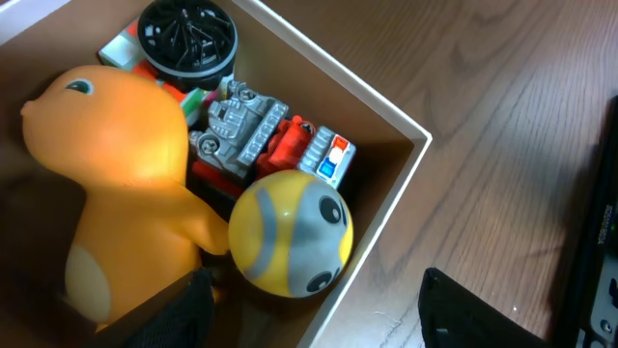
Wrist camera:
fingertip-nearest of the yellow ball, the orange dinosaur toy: yellow ball
